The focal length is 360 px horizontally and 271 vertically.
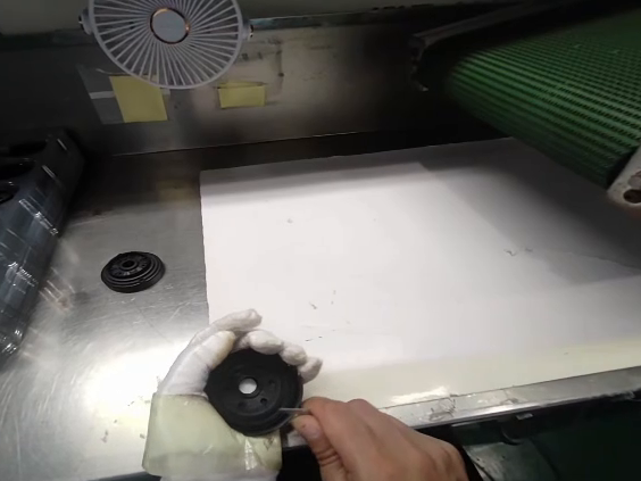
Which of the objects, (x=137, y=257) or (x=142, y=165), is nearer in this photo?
(x=137, y=257)

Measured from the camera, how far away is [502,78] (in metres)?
0.349

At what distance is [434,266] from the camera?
39.4 cm

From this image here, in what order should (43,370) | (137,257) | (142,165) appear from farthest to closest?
(142,165) > (137,257) > (43,370)

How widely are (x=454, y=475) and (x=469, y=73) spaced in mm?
429

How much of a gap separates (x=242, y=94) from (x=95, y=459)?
58.7cm

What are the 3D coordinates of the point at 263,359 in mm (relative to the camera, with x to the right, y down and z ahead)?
(-40, 108, 245)

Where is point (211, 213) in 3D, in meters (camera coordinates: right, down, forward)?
(-0.145, -0.046, 0.455)

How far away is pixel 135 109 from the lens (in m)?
0.505

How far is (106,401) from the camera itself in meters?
0.260

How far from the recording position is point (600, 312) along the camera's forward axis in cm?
36.5

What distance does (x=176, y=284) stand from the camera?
35.7cm

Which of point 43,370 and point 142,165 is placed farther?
point 142,165

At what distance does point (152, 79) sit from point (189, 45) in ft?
0.212

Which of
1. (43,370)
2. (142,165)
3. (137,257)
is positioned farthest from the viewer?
(142,165)

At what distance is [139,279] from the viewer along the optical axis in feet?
1.126

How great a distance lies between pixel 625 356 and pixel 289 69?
22.80 inches

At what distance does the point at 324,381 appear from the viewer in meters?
0.288

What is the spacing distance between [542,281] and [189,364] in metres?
0.351

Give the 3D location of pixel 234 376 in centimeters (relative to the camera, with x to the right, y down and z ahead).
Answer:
(-5.8, 11.9, 23.4)

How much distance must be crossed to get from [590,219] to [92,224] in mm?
621

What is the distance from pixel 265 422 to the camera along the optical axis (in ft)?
0.738
